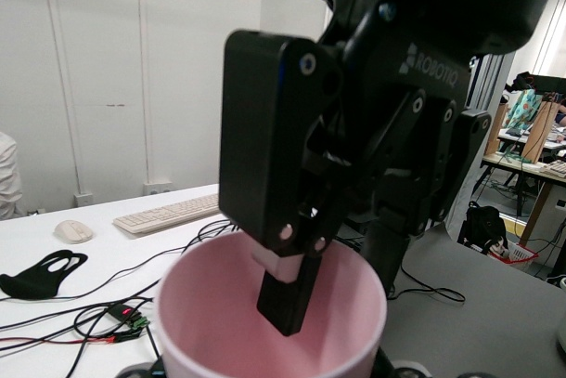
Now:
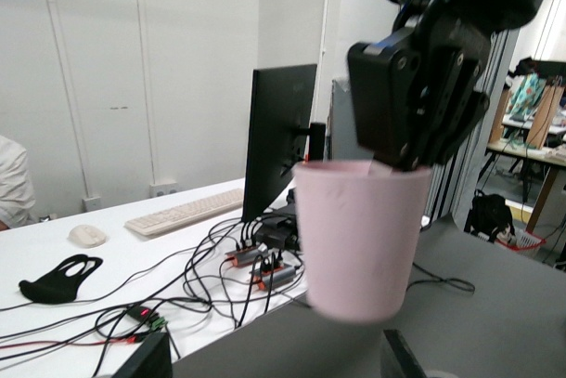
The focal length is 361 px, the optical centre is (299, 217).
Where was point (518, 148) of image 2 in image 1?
[513, 161]
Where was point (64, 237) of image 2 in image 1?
[49, 232]
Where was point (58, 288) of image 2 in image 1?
[39, 283]
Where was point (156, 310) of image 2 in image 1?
[138, 310]
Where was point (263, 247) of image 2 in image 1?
hidden
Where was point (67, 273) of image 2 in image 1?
[49, 269]
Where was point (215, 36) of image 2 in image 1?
[216, 38]
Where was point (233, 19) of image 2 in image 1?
[234, 21]
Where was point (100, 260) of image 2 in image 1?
[85, 257]
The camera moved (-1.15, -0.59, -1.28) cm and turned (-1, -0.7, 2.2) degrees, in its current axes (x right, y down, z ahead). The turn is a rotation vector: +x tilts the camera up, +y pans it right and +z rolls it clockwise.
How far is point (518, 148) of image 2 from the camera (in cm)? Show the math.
In image 1: (513, 161)
Lens distortion: small
Corrected for the turn = (513, 161) rotated by (1, 0.7, -2.2) degrees = (517, 146)
Disparity in y = 146 - 148 = -2 px, too small to triangulate
Estimated depth ≈ 241.7 cm
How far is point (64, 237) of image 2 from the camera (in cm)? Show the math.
In image 1: (49, 232)
Lens distortion: small
Corrected for the turn = (49, 232) rotated by (1, 0.7, -2.2) degrees = (56, 235)
Disparity in x = 56 - 64 = -8 px, too small to triangulate
Estimated depth ≈ 96.4 cm
